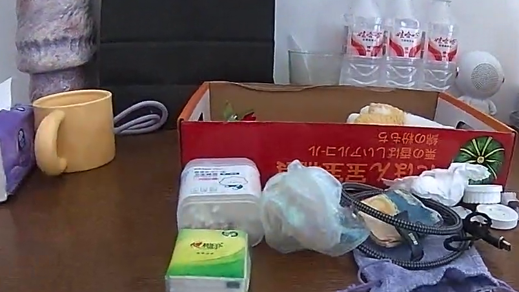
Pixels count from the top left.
[INFO] width across the plastic bag at (x=301, y=209): 61 millimetres.
[INFO] dist the yellow mug at (x=71, y=122) to the cardboard box at (x=373, y=145): 317 millimetres.
